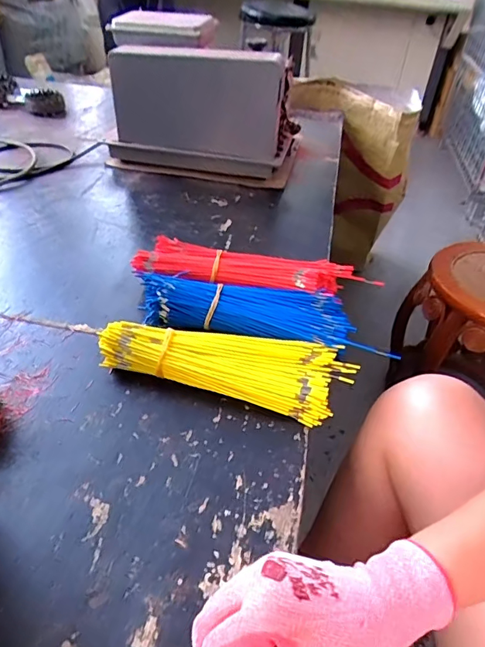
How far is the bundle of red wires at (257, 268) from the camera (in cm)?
60.1
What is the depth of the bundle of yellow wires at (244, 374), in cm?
49.1
